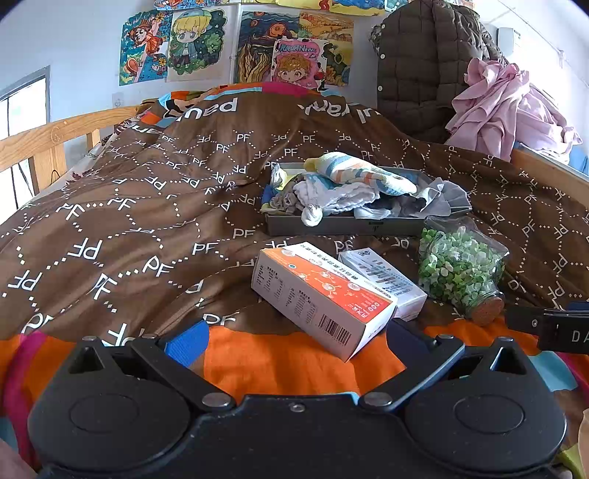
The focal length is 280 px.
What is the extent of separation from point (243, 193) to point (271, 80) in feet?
2.81

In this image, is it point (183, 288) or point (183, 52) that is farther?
point (183, 52)

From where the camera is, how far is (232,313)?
24.4 centimetres

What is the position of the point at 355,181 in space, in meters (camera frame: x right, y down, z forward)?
(0.084, -0.107, 0.390)

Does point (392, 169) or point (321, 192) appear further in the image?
point (392, 169)

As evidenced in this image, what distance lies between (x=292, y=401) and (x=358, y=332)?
0.16 metres

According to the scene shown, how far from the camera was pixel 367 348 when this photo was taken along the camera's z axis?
244mm

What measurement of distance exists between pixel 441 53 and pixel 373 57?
0.48 meters

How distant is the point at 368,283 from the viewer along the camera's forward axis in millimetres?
272

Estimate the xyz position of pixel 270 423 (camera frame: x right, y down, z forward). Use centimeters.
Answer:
(-0.6, 3.8, 5.3)

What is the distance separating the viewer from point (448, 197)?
17.34 inches

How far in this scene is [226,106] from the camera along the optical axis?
705 mm

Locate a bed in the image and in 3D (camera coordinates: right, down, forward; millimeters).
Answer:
(110,221), at (-220, -39, 269)

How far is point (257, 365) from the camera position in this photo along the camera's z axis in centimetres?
19.6

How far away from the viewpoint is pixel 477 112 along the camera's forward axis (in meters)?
0.54

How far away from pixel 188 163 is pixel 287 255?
1.252 feet

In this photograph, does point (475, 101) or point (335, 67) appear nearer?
point (475, 101)

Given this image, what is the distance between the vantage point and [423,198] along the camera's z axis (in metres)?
0.41
